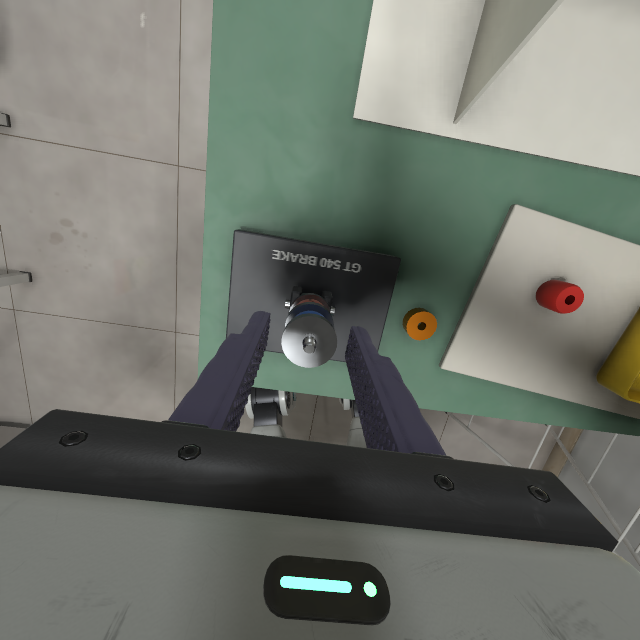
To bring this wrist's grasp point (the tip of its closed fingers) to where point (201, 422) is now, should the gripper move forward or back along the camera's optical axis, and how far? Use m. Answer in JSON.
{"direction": "back", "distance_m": 0.118}

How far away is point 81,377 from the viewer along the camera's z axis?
1.25 meters

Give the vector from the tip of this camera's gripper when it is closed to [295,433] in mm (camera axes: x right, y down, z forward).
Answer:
(-103, 502, 1158)

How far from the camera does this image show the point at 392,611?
4.4cm

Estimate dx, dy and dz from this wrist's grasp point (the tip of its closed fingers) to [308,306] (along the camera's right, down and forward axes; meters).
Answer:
(0.000, -0.020, 0.009)

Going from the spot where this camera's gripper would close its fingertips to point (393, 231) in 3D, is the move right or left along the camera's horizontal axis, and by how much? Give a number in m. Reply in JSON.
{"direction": "right", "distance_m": 0.076}

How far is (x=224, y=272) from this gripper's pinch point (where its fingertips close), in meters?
0.13

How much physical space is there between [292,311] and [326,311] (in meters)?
0.02

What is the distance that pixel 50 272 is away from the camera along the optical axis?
3.629 feet

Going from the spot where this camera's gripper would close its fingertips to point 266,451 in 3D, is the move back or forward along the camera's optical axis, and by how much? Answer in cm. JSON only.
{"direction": "back", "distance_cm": 13.8}

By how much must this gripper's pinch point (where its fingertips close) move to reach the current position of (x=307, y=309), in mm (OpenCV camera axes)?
(-1, -18, 9)

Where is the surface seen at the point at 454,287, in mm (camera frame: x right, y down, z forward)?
(133, -32, 300)

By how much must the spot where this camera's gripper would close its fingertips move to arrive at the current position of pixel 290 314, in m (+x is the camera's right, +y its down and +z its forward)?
(-0.014, -0.014, 0.010)

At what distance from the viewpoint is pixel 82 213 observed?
1045 mm

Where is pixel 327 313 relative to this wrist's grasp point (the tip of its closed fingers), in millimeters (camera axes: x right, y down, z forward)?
(13, -15, 11)

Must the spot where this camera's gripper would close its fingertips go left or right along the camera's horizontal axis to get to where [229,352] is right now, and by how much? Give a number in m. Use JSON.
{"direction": "left", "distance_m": 0.033}

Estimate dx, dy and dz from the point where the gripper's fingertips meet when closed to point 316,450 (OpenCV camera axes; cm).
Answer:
(0.7, 2.1, -13.4)

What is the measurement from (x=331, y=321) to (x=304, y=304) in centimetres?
2.3

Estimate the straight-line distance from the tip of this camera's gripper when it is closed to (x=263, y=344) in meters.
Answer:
0.04
